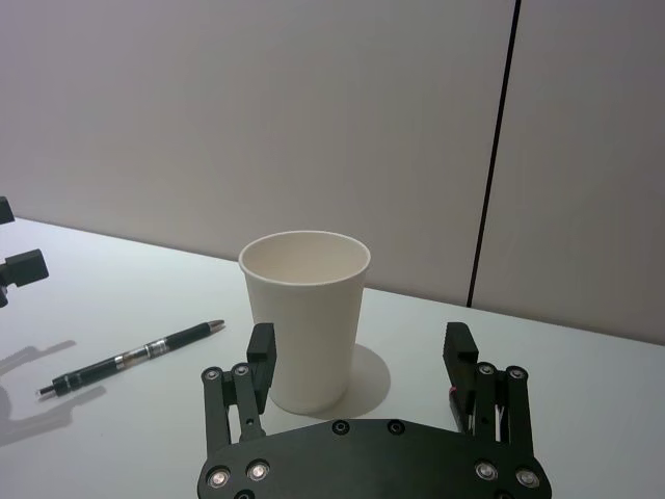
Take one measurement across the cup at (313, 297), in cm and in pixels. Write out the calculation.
Real size ≈ 12.8 cm
Opposite edges: (298, 230), (337, 399)
Size in the image = sqrt((337 - 298)^2 + (399 - 230)^2) = 173 px
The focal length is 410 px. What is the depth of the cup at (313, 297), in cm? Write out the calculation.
Distance from the camera = focal length * real size / size in the image = 410 * 12.8 / 173 = 30.3 cm
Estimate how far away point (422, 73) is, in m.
0.365
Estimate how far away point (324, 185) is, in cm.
44.3
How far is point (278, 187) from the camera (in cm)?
46.4
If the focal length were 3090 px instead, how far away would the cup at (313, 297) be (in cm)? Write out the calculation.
Distance from the camera = focal length * real size / size in the image = 3090 * 12.8 / 173 = 228.6 cm
